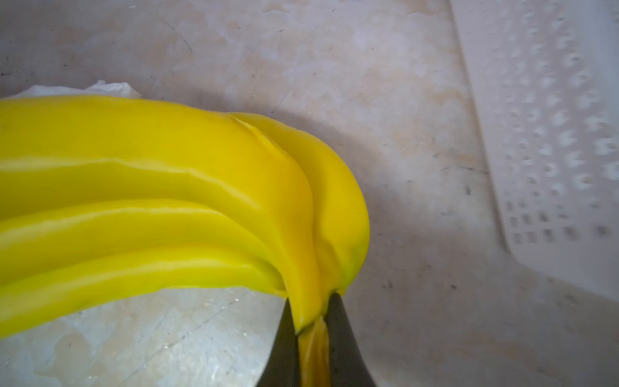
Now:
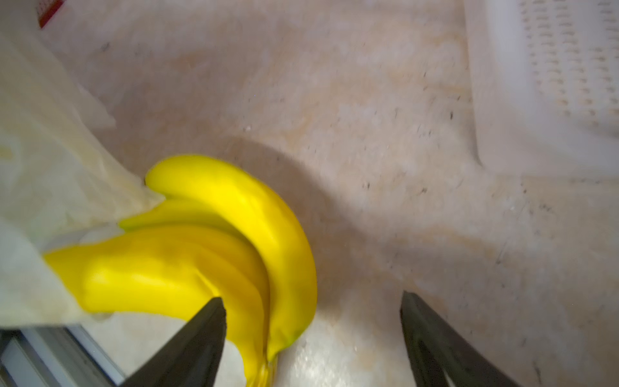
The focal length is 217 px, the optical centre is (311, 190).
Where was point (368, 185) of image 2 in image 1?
[389, 284]
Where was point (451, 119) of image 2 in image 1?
[468, 195]
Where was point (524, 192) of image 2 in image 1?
[550, 281]
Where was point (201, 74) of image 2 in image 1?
hidden
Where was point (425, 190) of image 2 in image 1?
[454, 286]
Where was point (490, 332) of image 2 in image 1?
out of view
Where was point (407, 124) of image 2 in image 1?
[424, 201]
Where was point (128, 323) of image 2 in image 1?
out of view
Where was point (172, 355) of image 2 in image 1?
on the gripper
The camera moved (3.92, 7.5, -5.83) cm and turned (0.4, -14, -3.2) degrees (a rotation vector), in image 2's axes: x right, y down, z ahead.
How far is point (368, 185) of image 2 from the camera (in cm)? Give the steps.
Same point in image 1: (389, 284)
Lens distortion: small
Corrected for the turn = (389, 284) rotated by (-0.4, 14, 3.2) degrees = (450, 304)
Disparity in y = 304 - 185 = 119 px
Pixels from centre = 304 - 190 = 114 px
Depth = (focal length · move down - pixels from centre · move ahead) / disparity = (217 · 7.5 - 114 · (-5.83)) / 119 = (1627.5 - (-664.62)) / 119 = 2292.12 / 119 = 19.3 cm
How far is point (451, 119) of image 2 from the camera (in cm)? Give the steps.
Same point in image 1: (468, 195)
Lens distortion: small
Corrected for the turn = (468, 195) rotated by (-0.4, 14, 3.2) degrees = (568, 211)
Disparity in x = 568 - 451 = 117 px
Pixels from centre = 568 - 311 = 257 px
Depth = (focal length · move right - pixels from centre · move ahead) / disparity = (217 · 3.92 - 257 · (-5.83)) / 117 = (850.64 - (-1498.31)) / 117 = 2348.95 / 117 = 20.1 cm
